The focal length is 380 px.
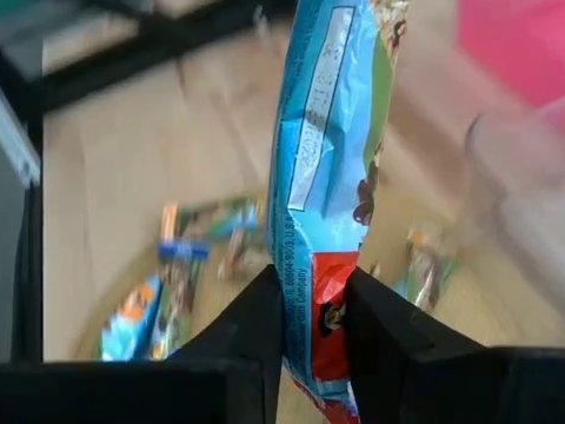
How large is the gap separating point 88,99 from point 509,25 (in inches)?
20.06

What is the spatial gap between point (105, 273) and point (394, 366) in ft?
1.106

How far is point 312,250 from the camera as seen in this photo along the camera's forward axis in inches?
3.40

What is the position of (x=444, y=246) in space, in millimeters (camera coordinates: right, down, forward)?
(125, 27, 299)

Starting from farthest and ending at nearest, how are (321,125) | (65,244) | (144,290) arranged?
(65,244)
(144,290)
(321,125)

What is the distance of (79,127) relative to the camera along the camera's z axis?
470 mm

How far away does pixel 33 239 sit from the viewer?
15.23 inches

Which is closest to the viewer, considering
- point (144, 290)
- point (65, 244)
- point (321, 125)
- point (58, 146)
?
point (321, 125)

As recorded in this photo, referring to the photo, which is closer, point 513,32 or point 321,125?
point 321,125

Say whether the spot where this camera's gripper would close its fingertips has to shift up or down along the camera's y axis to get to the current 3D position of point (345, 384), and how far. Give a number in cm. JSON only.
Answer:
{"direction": "down", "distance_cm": 2.3}

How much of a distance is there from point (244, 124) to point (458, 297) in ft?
0.875

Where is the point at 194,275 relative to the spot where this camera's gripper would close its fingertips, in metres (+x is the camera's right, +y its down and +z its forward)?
(-0.081, 0.034, 0.209)

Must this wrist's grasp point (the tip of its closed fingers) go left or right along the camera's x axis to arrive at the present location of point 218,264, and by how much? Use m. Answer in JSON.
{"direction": "left", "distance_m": 0.061}

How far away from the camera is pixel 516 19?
1.354 feet

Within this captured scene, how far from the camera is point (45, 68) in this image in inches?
20.84

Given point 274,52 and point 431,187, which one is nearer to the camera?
point 431,187

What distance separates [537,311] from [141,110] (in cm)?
44.5

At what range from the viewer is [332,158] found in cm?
8.8

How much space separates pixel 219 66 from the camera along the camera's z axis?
47.5cm

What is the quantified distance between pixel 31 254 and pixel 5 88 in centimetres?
21.4

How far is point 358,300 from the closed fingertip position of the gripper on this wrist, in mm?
30

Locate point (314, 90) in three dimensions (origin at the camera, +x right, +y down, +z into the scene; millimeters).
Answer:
(7, -27, 86)

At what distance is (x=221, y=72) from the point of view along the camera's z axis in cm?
46.8

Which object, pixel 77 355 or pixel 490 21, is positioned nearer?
pixel 77 355

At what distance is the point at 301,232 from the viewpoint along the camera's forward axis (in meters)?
0.086

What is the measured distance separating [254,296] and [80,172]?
41.7 cm

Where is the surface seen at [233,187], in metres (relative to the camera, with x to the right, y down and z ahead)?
(-0.048, -0.023, 0.369)
